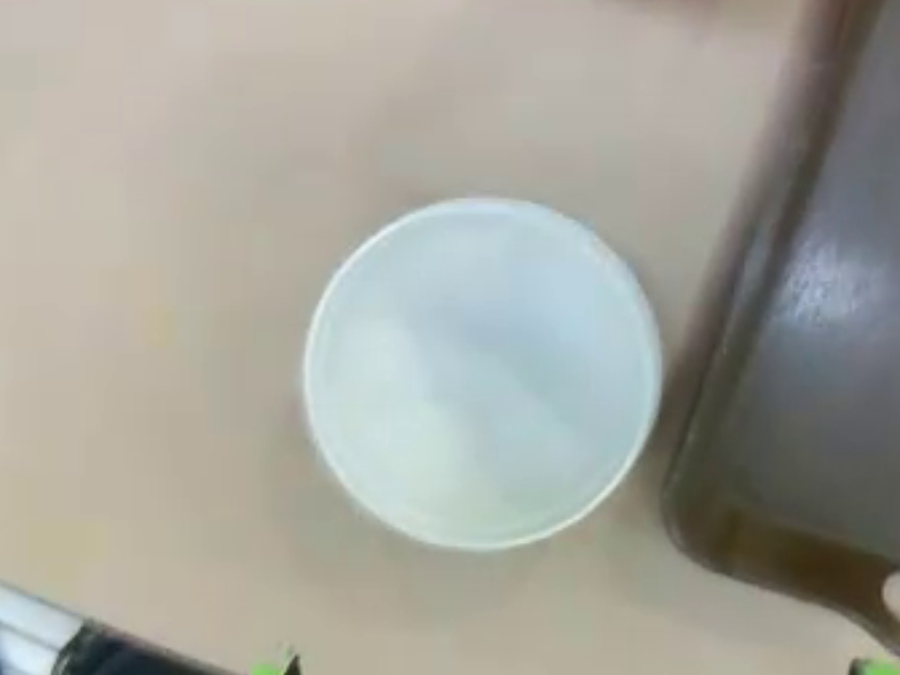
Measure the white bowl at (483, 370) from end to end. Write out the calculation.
Physical size: about 11.4 cm
Endpoints: (304, 373), (660, 373)
Size in the image = 660 - 304 = 356 px
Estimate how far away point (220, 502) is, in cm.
36.2
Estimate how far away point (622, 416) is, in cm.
32.4
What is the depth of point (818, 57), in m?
0.32
